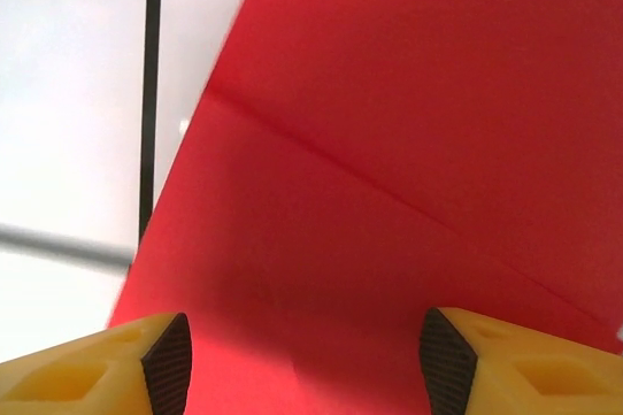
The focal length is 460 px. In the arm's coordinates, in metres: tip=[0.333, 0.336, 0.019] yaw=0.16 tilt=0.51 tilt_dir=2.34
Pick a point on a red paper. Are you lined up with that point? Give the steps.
Red paper: at (413, 93)
Going straight down, the gripper lands at: (318, 320)
Error right in the picture ≈ 0.021 m
Error up in the picture ≈ 0.049 m
Picture right, in the arm's axes = (cos(yaw), sin(yaw)) = (cos(0.16), sin(0.16)) = (0.987, 0.159)
Picture up, in the arm's axes = (-sin(yaw), cos(yaw)) = (-0.159, 0.987)
Move = error right × picture right + error up × picture up = 0.021 × (0.987, 0.159) + 0.049 × (-0.159, 0.987) = (0.013, 0.052) m
Goal = tip + move = (0.333, 0.336) + (0.013, 0.052) = (0.346, 0.388) m
Length of the move = √(0.013² + 0.052²) = 0.054 m
Lined up (within 0.02 m)? 0.054 ≥ 0.02, so no
